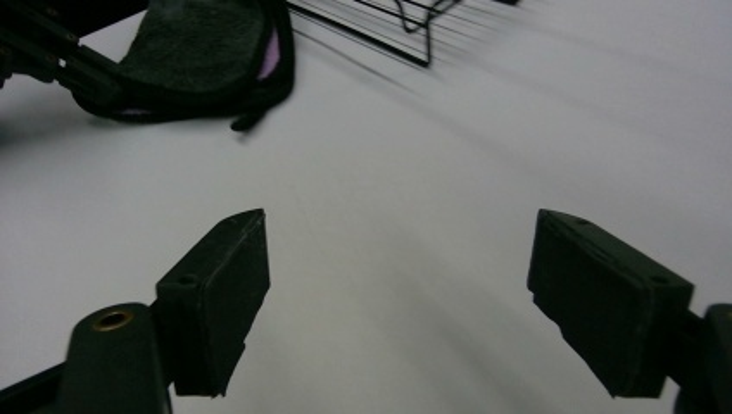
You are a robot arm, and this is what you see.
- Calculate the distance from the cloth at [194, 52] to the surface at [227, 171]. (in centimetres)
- 12.9 centimetres.
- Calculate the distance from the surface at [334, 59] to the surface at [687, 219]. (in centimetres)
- 24.7 centimetres.
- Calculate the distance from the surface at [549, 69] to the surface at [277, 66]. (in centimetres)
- 19.2 centimetres.
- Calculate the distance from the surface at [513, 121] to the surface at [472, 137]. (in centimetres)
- 2.8 centimetres.
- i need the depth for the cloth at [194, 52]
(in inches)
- 11.8 inches.
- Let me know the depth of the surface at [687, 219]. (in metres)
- 0.169 metres.
